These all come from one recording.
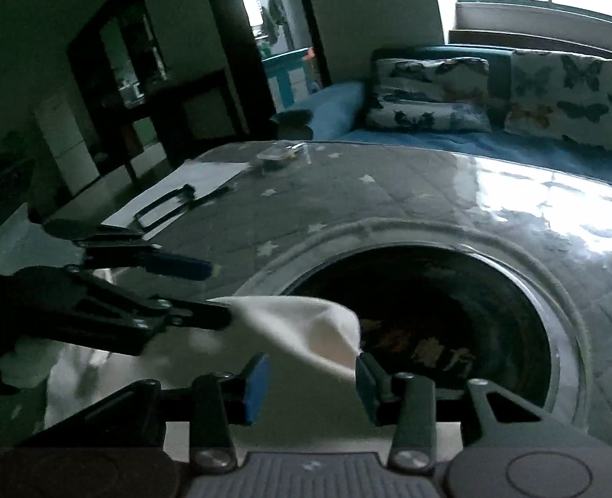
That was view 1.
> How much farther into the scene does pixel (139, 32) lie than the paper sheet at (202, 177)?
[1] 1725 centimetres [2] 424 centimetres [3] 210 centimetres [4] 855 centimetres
[3] 210 centimetres
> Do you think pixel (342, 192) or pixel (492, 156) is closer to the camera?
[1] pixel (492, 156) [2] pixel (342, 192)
[2] pixel (342, 192)
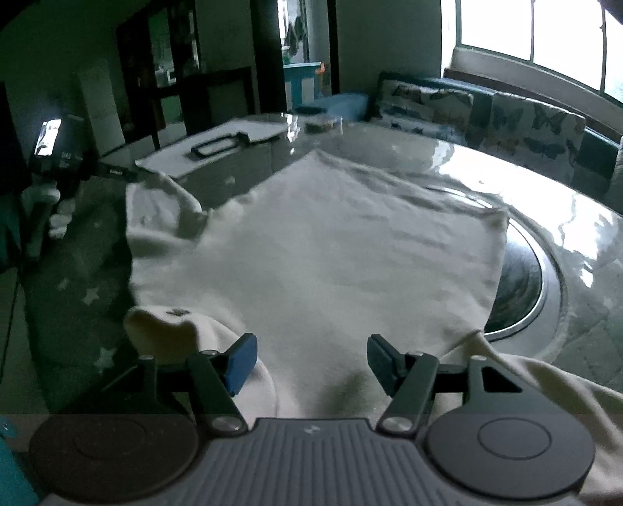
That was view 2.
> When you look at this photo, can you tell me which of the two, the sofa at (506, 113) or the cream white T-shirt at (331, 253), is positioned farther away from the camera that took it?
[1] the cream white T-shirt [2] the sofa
[2] the sofa
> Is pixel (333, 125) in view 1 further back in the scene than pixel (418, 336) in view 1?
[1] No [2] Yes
[2] Yes
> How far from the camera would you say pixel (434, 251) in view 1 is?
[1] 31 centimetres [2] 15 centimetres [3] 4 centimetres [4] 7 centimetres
[1] 31 centimetres
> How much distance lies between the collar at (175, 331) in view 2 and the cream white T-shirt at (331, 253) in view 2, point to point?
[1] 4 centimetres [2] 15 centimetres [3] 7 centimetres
[2] 15 centimetres
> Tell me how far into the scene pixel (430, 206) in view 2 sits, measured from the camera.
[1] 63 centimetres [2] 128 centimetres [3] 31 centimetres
[3] 31 centimetres
